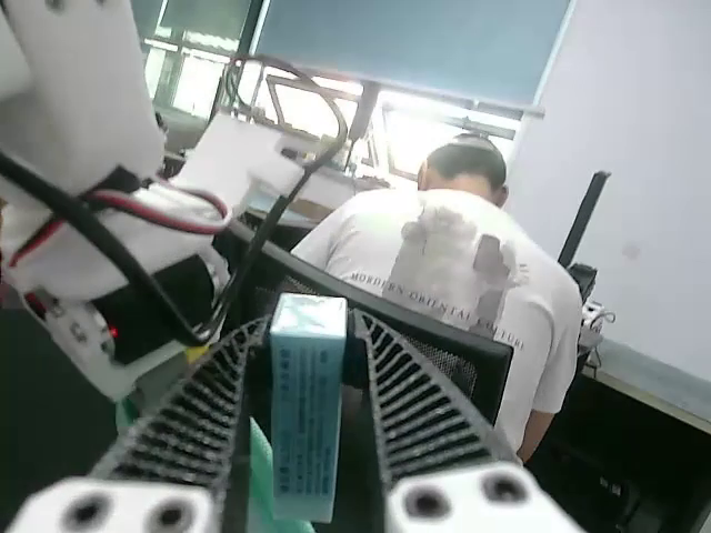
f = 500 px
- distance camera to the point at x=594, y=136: 2522 millimeters
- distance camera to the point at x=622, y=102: 2460 millimeters
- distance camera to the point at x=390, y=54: 3237 millimeters
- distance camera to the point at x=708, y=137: 2224 millimeters
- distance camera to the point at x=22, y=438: 421 millimeters
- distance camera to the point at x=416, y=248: 765 millimeters
